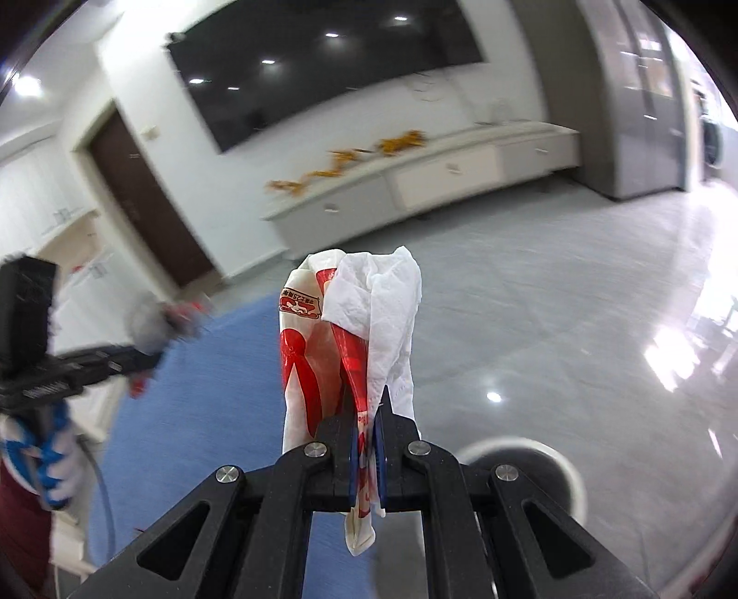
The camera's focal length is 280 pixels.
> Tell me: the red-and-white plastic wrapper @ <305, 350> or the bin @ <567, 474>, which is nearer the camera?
red-and-white plastic wrapper
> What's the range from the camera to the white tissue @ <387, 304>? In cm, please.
12.0
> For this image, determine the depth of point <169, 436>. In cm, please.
34.9
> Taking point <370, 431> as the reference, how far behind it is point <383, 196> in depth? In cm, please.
116.9
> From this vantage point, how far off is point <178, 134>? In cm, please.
109.5
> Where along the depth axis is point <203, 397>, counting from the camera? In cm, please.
38.3
